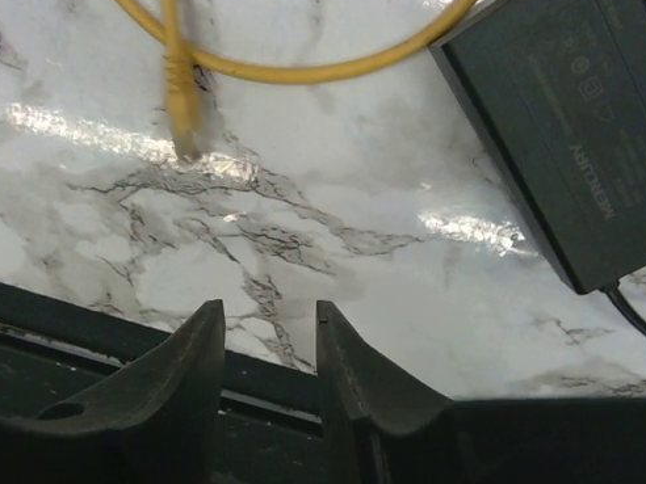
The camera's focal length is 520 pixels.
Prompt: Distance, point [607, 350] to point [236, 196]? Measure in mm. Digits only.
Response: 181

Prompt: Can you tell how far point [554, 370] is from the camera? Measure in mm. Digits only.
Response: 246

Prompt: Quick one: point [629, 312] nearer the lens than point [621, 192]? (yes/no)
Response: no

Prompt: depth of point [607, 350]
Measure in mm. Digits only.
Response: 241

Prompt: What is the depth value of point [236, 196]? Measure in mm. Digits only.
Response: 223

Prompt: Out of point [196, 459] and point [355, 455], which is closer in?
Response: point [355, 455]

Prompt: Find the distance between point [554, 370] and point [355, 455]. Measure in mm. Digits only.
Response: 209

